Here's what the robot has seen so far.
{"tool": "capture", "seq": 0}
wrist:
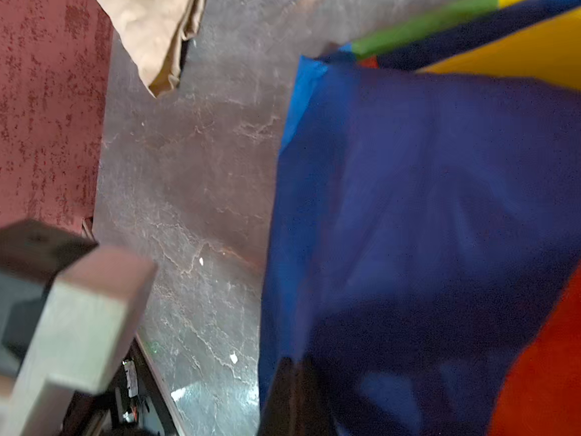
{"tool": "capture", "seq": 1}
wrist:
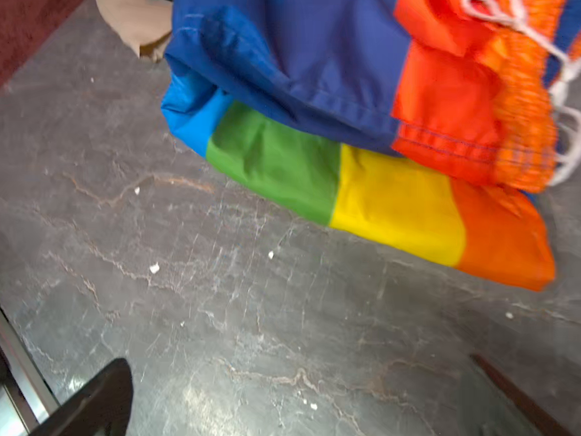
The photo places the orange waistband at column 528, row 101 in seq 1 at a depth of 19cm.
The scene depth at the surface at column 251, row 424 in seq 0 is 26cm.
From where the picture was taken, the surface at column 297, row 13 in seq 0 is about 20cm away.
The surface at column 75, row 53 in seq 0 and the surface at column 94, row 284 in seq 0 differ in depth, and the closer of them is the surface at column 94, row 284 in seq 0.
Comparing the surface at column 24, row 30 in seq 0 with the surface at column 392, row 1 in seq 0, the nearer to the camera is the surface at column 392, row 1 in seq 0.
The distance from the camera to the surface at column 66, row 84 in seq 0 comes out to 51cm.
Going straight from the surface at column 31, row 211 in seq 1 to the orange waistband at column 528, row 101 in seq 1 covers 45cm.
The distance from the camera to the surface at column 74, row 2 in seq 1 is 54cm.
